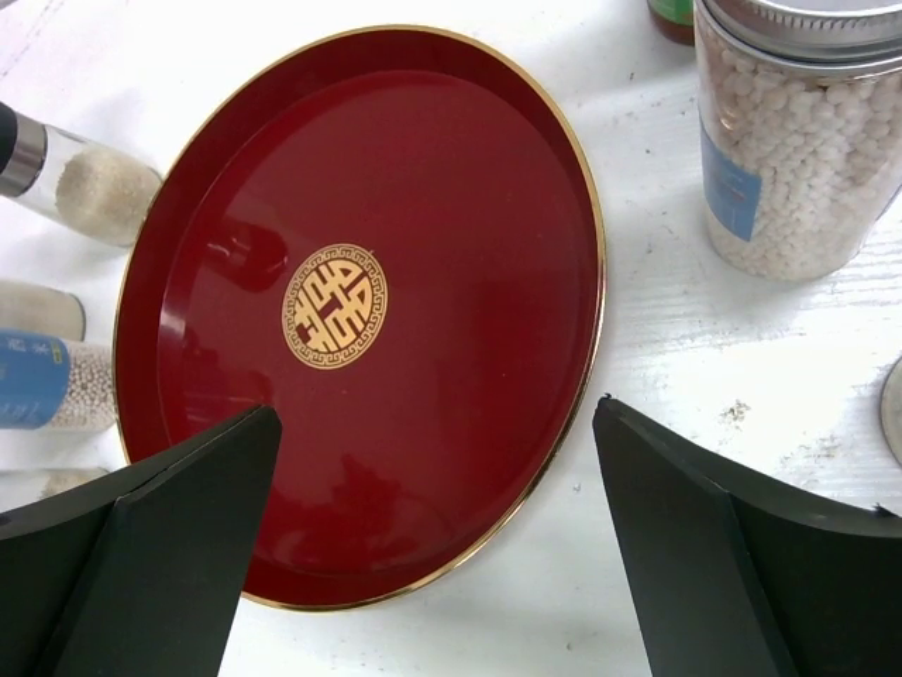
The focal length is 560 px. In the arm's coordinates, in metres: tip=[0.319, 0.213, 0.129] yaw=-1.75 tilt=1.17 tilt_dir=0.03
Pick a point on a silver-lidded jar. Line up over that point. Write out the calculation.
Silver-lidded jar: at (89, 186)
Where the gripper would land: (544, 440)
Error right in the picture ≈ -0.271 m
Error up in the picture ≈ 0.165 m
Picture right, in the arm's axes = (cos(yaw), sin(yaw)) = (cos(-1.75), sin(-1.75)) = (-0.178, -0.984)
Picture up, in the arm's axes = (-sin(yaw), cos(yaw)) = (0.984, -0.178)
Move = error right × picture right + error up × picture up = -0.271 × (-0.178, -0.984) + 0.165 × (0.984, -0.178) = (0.211, 0.237) m
Target = tip + move = (0.319, 0.213) + (0.211, 0.237) = (0.530, 0.450) m
Distance to move = √(0.211² + 0.237²) = 0.317 m
Lined up before the move (within 0.02 m)? 0.317 ≥ 0.02, so no
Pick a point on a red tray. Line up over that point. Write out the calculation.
Red tray: at (368, 257)
Where the gripper would land: (544, 440)
Error right in the picture ≈ -0.093 m
Error up in the picture ≈ 0.101 m
Picture right, in the arm's axes = (cos(yaw), sin(yaw)) = (cos(-1.75), sin(-1.75)) = (-0.178, -0.984)
Picture up, in the arm's axes = (-sin(yaw), cos(yaw)) = (0.984, -0.178)
Move = error right × picture right + error up × picture up = -0.093 × (-0.178, -0.984) + 0.101 × (0.984, -0.178) = (0.116, 0.074) m
Target = tip + move = (0.319, 0.213) + (0.116, 0.074) = (0.435, 0.287) m
Distance to move = √(0.116² + 0.074²) = 0.138 m
Lined up before the move (within 0.02 m)? 0.138 ≥ 0.02, so no
